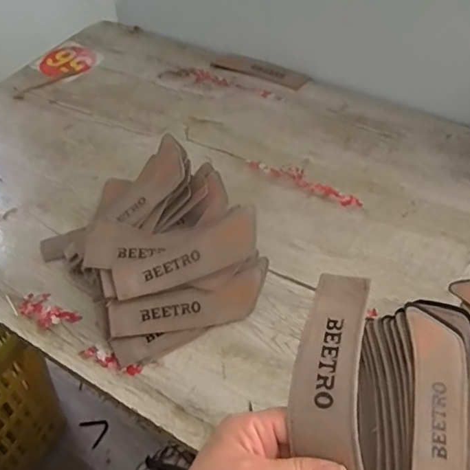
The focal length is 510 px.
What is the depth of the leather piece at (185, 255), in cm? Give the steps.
Edge pixels: (116, 293), (255, 226)
Actual span ≈ 15.8 cm
Apparent span = √((255 − 116)² + (293 − 226)²) = 154 px
Distance = focal length × actual span / apparent span = 510 × 15.8 / 154 = 52.3 cm
